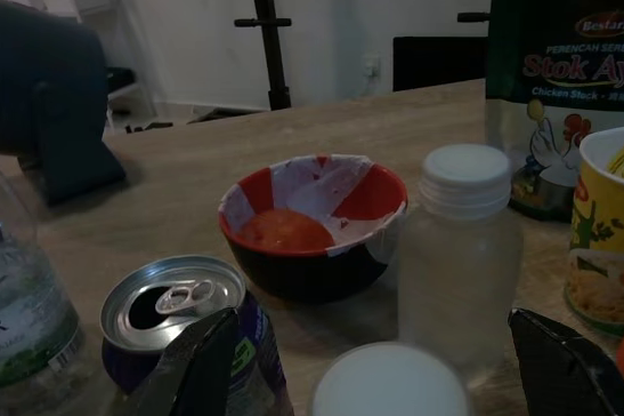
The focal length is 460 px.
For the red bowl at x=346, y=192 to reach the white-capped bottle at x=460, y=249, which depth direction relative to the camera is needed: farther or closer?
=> closer
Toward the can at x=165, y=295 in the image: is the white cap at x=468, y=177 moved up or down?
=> down
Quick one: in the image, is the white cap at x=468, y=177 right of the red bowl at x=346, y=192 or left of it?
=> right
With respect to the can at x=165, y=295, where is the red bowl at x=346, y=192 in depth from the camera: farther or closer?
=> farther
